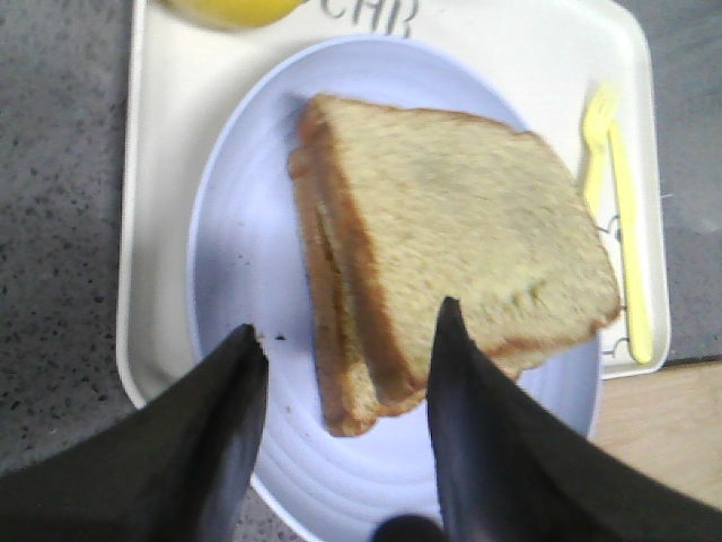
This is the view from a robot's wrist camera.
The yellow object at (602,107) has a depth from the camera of forty centimetres.
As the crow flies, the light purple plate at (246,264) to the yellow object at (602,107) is thirty centimetres.
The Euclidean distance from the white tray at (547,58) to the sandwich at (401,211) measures twenty-four centimetres.
